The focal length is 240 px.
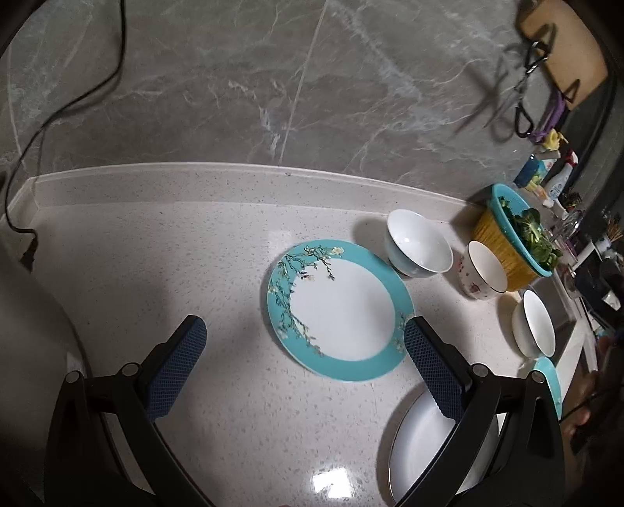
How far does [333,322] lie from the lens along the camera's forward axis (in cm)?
30.4

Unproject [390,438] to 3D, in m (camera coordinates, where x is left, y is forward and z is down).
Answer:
(-0.107, 0.228, 0.229)

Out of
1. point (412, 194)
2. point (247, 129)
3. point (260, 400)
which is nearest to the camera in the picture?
point (260, 400)

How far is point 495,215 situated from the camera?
0.469 m

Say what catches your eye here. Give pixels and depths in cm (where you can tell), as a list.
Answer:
- teal-rimmed plate (340,310): 31.7 cm
- plain white plate (425,449)
- white bowl (419,244): 43.0 cm
- countertop (156,273): 27.4 cm

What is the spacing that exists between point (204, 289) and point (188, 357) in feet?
0.693

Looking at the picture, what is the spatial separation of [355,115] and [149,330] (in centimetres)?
43.1

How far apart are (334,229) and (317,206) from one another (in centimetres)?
6.2

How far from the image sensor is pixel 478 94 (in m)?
0.311

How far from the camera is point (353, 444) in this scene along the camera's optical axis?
0.216 meters

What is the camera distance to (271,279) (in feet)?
1.031

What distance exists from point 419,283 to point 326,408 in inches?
10.56

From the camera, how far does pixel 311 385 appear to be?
9.85 inches

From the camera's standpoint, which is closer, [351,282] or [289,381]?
[289,381]

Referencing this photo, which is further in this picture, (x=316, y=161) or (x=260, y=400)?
(x=316, y=161)

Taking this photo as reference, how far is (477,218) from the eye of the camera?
1.993ft

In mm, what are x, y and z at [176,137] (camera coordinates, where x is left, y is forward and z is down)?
(209, 317, -190)

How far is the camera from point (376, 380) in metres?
0.272
